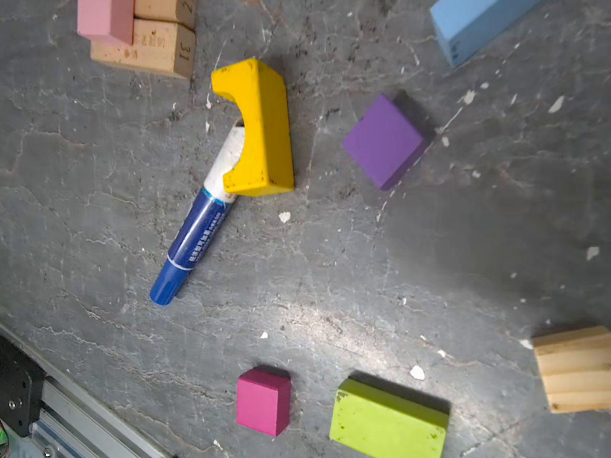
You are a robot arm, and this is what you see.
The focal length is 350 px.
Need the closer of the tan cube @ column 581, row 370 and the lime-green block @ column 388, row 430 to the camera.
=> The tan cube
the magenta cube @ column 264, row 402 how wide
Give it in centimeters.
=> 3.4 centimeters
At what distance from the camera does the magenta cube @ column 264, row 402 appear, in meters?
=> 0.210 meters
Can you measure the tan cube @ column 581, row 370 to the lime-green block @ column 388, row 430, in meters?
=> 0.093 meters
